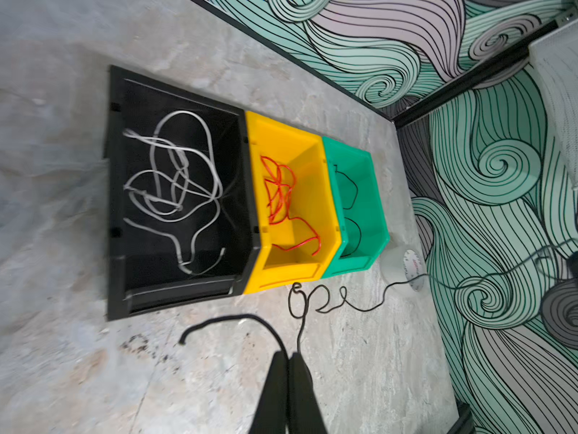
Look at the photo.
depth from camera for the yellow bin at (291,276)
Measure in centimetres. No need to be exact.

30 centimetres

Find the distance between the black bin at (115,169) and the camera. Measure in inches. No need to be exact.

7 inches

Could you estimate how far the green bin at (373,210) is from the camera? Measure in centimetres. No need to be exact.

40 centimetres

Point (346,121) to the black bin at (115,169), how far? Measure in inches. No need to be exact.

19 inches

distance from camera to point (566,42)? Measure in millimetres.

462 millimetres

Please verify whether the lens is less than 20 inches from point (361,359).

yes

